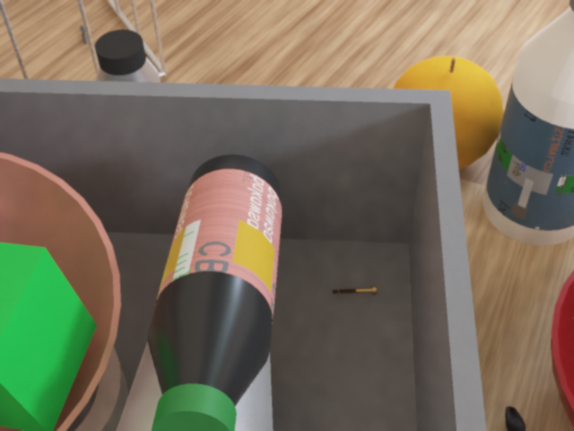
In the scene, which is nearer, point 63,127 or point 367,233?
point 63,127

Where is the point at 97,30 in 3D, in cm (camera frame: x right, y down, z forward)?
(-15.9, -15.5, 66.0)

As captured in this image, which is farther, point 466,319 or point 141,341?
point 141,341

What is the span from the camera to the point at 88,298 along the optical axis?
0.38 m

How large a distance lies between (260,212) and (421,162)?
11.8 centimetres

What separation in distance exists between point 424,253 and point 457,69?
5.93 inches

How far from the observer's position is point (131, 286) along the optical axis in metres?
0.48

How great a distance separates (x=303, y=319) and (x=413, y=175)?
10.6 centimetres

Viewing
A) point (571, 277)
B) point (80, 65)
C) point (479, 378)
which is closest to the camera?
point (479, 378)

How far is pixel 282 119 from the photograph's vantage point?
42.6 cm

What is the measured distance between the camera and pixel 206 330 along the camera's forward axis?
30.2 centimetres

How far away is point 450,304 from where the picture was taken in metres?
0.33

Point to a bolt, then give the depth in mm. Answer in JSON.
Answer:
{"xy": [356, 290], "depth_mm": 472}

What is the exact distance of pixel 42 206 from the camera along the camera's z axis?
391mm

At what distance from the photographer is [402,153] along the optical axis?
0.44 metres

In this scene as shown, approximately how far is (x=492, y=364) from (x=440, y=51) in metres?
0.29

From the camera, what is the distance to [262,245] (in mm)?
354

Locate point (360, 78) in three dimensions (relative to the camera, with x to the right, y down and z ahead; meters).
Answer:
(0.058, -0.107, 0.613)
